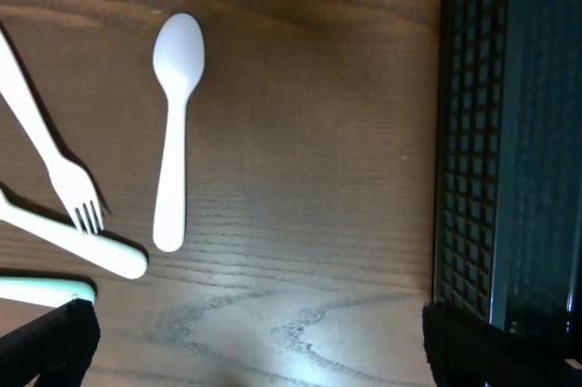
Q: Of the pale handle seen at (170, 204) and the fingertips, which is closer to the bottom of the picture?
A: the fingertips
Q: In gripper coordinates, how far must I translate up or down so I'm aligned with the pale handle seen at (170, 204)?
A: down: 0.042 meters
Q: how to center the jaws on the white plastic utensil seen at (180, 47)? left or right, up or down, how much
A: left: 0.049 meters, up: 0.059 meters
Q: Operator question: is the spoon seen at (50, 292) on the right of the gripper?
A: no
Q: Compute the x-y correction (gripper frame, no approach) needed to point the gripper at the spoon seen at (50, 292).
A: left: 0.149 meters, down: 0.103 meters
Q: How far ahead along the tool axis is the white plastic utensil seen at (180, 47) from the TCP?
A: about 0.176 meters
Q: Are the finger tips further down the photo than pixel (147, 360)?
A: no
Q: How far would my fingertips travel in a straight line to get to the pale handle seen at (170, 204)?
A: about 0.165 meters
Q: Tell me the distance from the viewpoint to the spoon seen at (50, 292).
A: about 0.253 meters
